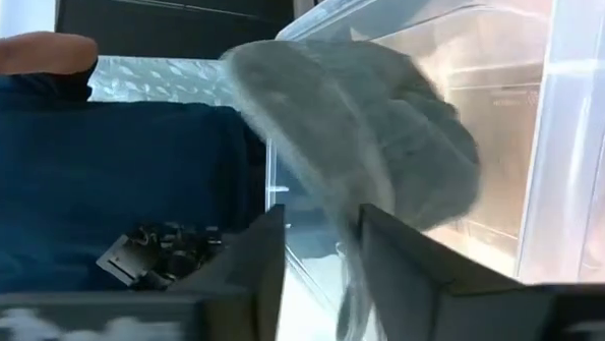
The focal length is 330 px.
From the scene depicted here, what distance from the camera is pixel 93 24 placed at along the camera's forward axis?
6.686 feet

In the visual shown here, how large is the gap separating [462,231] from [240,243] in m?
0.26

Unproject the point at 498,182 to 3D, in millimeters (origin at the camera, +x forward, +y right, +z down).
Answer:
(253, 150, 9)

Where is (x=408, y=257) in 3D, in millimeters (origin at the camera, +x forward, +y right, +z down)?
(70, 22, 18)

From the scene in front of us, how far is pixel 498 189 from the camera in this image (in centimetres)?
25.4

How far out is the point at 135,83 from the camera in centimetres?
202.6

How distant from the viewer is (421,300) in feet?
0.21

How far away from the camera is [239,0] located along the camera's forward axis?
2547mm

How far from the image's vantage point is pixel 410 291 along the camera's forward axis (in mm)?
69

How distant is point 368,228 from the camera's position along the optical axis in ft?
0.30

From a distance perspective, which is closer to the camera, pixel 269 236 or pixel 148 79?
pixel 269 236

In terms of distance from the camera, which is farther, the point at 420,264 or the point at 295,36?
the point at 295,36

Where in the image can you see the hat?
[380,151]

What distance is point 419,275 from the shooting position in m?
0.07

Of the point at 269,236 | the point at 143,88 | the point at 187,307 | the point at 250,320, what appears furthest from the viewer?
the point at 143,88

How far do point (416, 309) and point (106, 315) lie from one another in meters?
0.06

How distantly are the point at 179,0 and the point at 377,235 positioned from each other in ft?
8.92

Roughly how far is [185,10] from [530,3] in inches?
100.33
